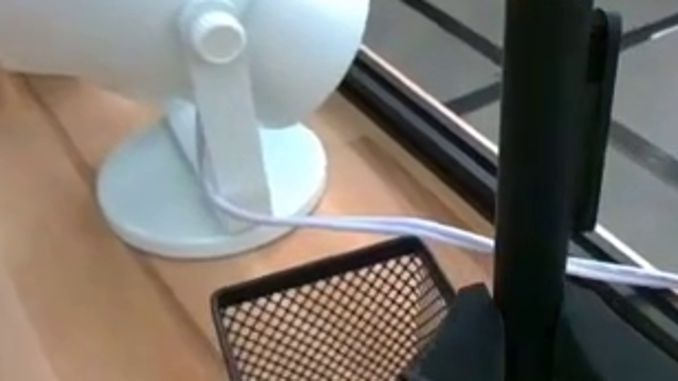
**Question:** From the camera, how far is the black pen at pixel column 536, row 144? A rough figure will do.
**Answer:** 87 mm

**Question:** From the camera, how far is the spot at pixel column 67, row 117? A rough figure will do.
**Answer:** 411 mm

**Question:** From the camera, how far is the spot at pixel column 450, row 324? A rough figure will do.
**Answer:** 90 mm

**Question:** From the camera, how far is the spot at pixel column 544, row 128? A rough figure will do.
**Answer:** 86 mm

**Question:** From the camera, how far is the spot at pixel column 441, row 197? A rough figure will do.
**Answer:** 345 mm

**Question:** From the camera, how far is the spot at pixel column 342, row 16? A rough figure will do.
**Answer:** 292 mm

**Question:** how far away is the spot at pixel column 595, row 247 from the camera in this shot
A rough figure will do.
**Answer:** 288 mm

